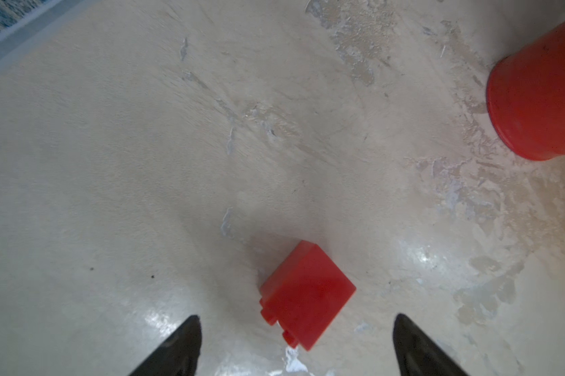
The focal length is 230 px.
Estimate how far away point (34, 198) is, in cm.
12.1
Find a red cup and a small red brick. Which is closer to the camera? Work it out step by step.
Red cup: at (560, 94), depth ≈ 14.8 cm
Small red brick: at (307, 295), depth ≈ 11.5 cm
Comparison: 11.5 < 14.8
Closer to the camera: small red brick
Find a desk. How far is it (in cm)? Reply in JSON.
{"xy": [125, 174], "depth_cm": 13.1}
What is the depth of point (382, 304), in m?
0.15
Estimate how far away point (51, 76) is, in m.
0.13
